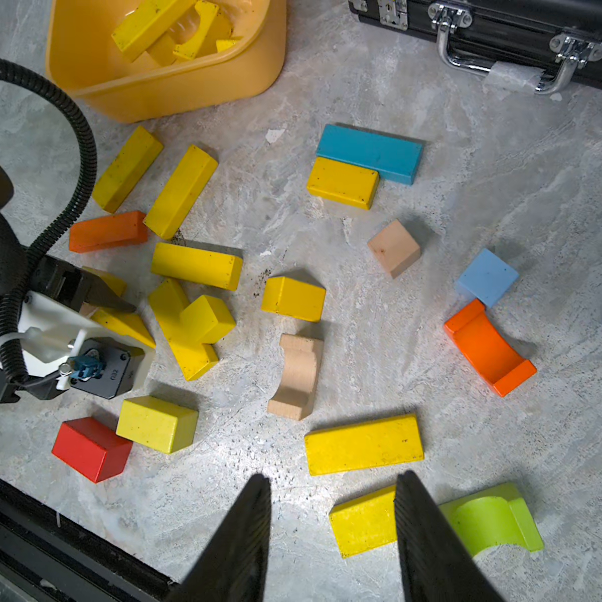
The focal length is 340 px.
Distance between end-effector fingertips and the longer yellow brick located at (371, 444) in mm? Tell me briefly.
Roughly 180 millimetres.
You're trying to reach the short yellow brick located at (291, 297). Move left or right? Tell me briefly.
The short yellow brick located at (291, 297)? left.
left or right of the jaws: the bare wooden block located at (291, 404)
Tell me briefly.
My answer: left.
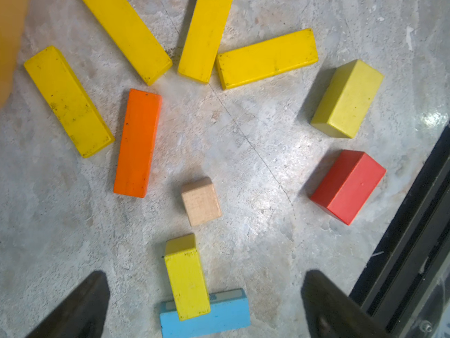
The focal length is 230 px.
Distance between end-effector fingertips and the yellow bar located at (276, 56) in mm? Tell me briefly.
Roughly 182 millimetres.
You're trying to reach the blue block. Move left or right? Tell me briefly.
The blue block? right.
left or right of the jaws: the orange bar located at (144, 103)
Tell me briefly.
My answer: left.
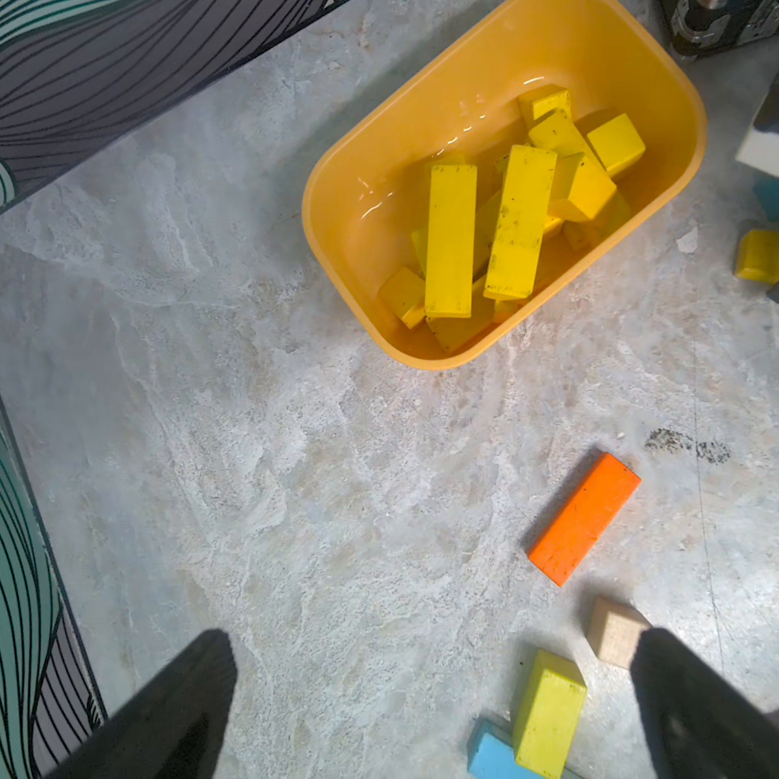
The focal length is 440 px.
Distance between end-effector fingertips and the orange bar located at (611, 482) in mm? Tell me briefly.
Roughly 236 millimetres.
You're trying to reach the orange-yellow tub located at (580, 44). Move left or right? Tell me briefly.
The orange-yellow tub? right.
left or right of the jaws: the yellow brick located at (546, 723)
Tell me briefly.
My answer: right.
